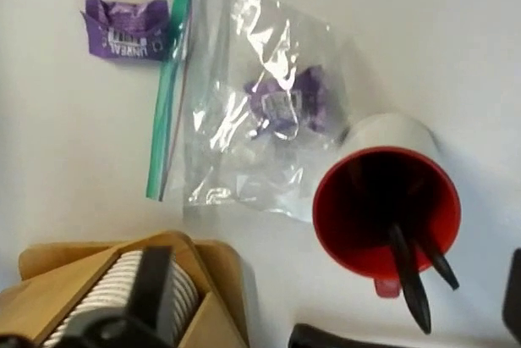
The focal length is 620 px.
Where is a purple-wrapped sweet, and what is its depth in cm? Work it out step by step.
Pixel: (128, 25)
Edges: (124, 57), (126, 3)
Span in the image = sqrt((126 - 124)^2 + (57 - 3)^2) = 54 px
Real span ≈ 4.0 cm
Depth = focal length * real span / span in the image = 620 * 4.0 / 54 = 45.9 cm
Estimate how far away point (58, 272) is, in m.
0.55
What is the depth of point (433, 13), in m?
0.43
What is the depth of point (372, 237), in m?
0.43
